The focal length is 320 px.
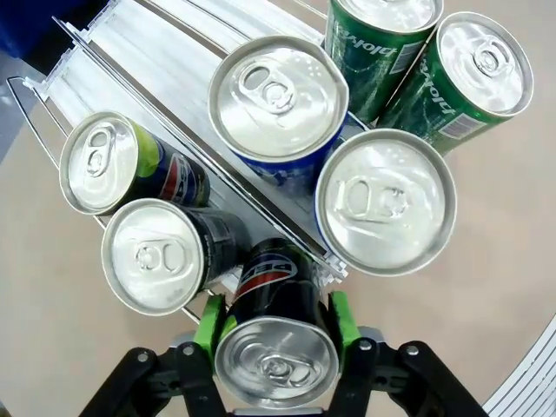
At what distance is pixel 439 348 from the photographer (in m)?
0.23

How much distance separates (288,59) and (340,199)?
0.06m

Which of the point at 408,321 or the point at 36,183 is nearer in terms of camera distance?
the point at 408,321

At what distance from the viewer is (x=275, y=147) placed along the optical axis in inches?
4.32

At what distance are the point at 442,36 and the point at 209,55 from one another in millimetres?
212

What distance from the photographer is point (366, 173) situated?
0.341 ft

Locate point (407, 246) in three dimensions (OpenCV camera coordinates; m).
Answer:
(0.045, 0.013, 0.105)

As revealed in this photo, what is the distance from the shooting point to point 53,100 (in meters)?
0.27

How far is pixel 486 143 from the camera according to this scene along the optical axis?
0.773ft

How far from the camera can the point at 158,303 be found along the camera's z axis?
5.11 inches

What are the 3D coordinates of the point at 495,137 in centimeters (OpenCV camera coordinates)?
(20.0, -6.8, 23.5)

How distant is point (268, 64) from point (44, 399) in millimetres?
456

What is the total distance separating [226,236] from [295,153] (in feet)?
0.27

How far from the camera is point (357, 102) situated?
0.615 feet

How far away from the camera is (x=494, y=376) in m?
0.23

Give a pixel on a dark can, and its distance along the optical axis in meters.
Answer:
[275, 361], 0.116 meters

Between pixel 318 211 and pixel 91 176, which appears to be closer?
pixel 318 211

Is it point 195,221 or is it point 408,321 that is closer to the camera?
point 195,221
